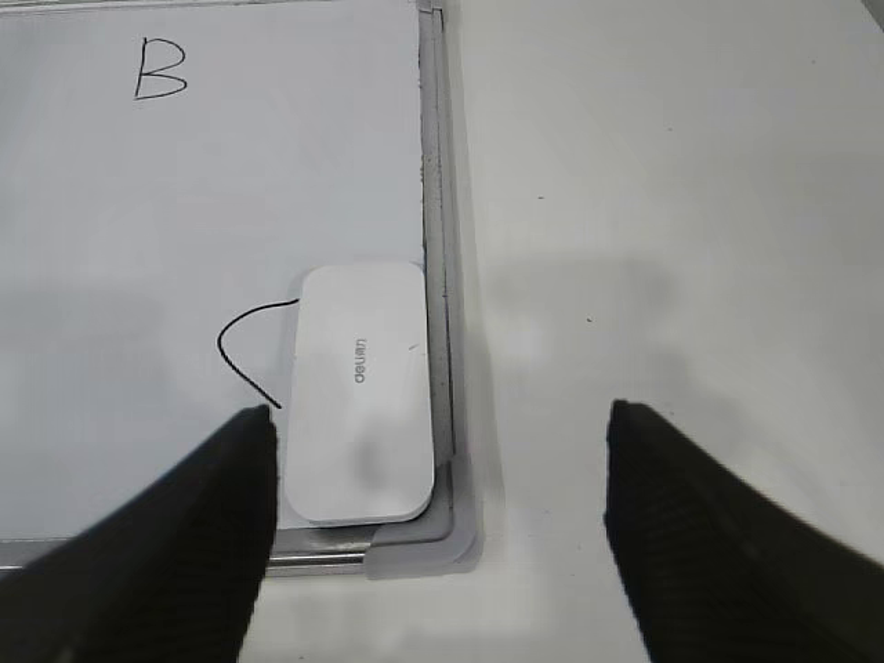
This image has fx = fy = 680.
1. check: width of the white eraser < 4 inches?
yes
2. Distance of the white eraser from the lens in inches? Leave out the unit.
11.6
